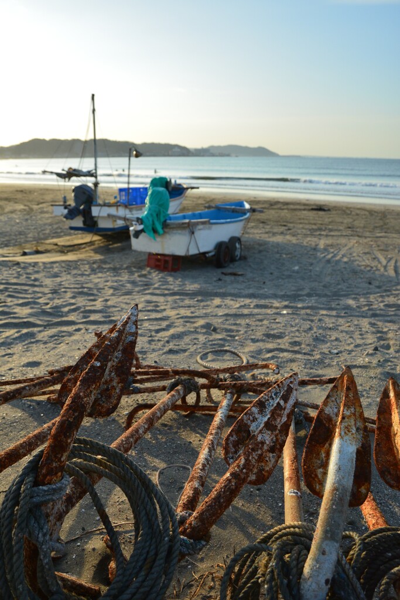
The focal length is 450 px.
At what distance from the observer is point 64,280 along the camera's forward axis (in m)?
7.95

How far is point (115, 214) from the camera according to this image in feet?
36.4

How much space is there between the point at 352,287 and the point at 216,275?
2.54 m

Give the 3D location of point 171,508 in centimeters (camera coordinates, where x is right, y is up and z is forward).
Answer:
(-11, -82, 178)

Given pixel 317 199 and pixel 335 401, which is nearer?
pixel 335 401

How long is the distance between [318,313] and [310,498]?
3936 mm

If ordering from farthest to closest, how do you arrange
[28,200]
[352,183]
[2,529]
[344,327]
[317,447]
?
[352,183], [28,200], [344,327], [317,447], [2,529]

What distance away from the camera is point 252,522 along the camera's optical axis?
2.60m

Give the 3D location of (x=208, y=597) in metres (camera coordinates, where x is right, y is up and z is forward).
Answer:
(0.04, -1.36, 2.06)

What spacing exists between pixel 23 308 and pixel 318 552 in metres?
5.52

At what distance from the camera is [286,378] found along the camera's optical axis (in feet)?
7.08

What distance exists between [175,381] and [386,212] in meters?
18.4

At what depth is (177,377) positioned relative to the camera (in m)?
3.65

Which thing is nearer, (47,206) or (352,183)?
(47,206)

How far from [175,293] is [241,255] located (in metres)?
3.55

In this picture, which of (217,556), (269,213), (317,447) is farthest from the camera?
(269,213)

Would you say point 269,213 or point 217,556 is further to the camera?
point 269,213

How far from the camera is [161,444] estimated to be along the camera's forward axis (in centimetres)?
333

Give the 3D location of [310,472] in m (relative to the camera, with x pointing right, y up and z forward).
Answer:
(0.47, -0.73, 1.92)

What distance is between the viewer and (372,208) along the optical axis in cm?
2111

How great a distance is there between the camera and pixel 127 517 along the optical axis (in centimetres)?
260

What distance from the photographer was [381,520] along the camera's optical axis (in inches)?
85.0

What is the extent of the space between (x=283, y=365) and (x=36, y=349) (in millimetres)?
2656
